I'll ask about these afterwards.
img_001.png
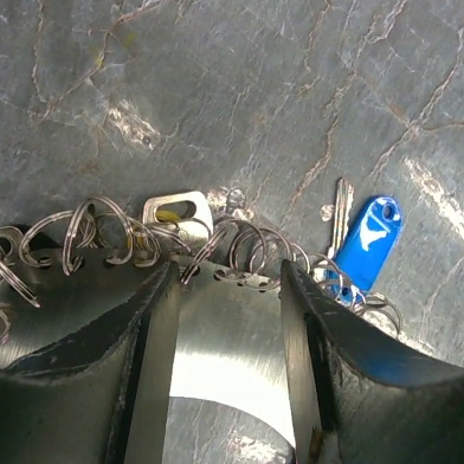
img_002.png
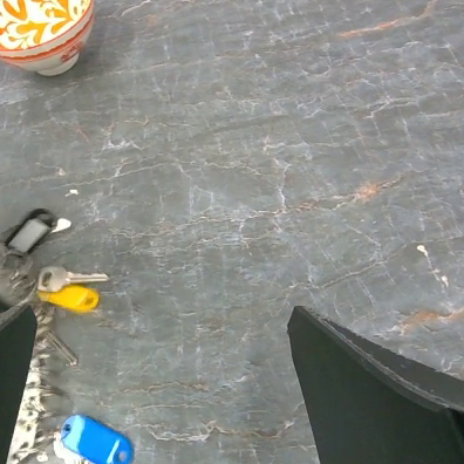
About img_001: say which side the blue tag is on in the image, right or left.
right
